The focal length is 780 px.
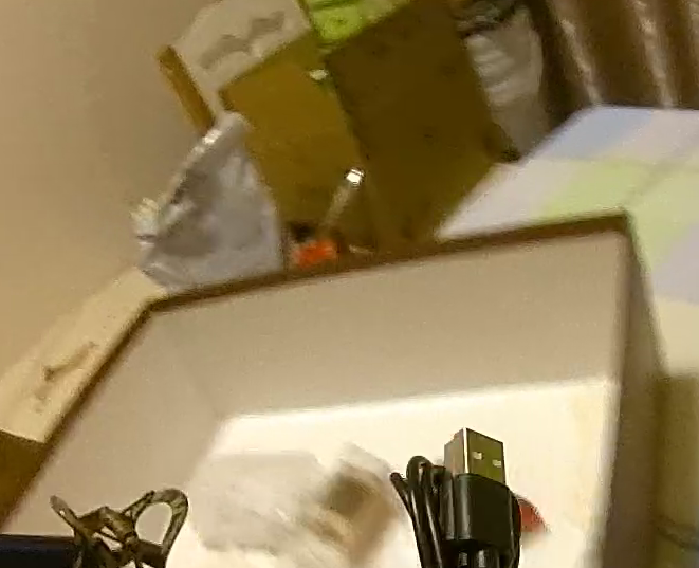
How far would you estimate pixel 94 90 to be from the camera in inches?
67.50

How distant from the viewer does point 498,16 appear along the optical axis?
153.4 cm

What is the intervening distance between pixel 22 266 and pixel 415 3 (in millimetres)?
1003

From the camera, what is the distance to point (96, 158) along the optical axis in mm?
1753

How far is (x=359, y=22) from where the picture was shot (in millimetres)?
1501

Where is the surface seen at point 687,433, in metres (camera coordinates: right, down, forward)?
(0.185, 0.079, 0.400)

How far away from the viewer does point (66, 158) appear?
5.595 ft

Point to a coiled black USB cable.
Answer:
(468, 533)

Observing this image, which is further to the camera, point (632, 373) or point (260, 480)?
point (260, 480)

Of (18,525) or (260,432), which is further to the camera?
(260,432)

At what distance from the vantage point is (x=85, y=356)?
1.545 metres

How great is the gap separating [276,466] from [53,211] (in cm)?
140.8

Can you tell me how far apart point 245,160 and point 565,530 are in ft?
3.320

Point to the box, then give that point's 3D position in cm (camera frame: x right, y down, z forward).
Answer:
(627, 364), at (11.5, 3.2, 31.4)

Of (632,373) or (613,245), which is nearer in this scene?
(632,373)

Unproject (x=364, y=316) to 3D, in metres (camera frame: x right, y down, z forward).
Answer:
(0.009, 0.020, 0.491)

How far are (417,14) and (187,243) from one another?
57.8cm

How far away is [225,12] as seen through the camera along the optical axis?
61.60 inches

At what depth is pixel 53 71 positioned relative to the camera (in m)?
1.651
